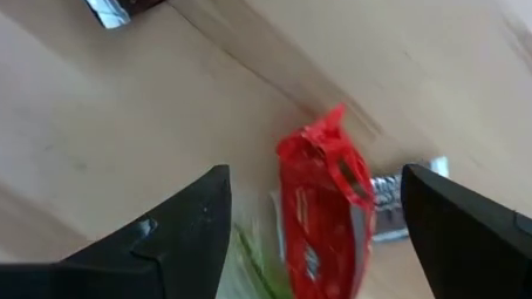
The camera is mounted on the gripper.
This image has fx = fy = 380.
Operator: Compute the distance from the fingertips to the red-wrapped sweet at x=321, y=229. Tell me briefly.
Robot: Roughly 3 cm.
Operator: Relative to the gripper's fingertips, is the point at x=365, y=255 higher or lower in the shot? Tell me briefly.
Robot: In the shot, the point at x=365, y=255 appears lower than the gripper's fingertips.
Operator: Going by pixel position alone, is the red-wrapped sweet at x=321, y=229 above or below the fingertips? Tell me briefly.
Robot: The red-wrapped sweet at x=321, y=229 appears below the fingertips in the photo.
